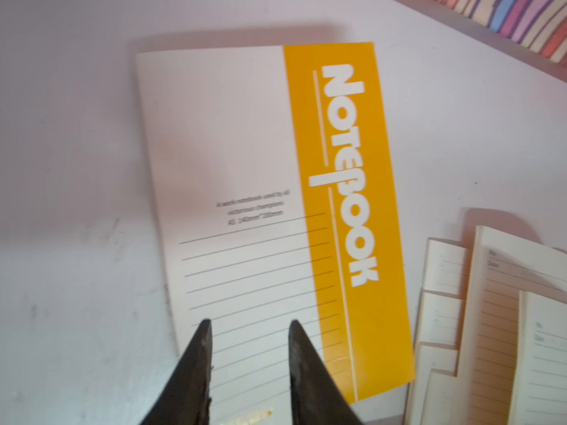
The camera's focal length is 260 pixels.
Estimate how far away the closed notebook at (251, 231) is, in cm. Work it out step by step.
True size ≈ 14.6 cm
Opposite edges: (160, 245), (398, 211)
Size in pixels = √((398 − 160)² + (245 − 211)²) = 240 px
Depth = focal length × true size ÷ size in pixels = 260 × 14.6 ÷ 240 = 15.8 cm
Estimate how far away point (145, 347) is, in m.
0.13
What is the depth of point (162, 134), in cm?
14.0
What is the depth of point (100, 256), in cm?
12.8
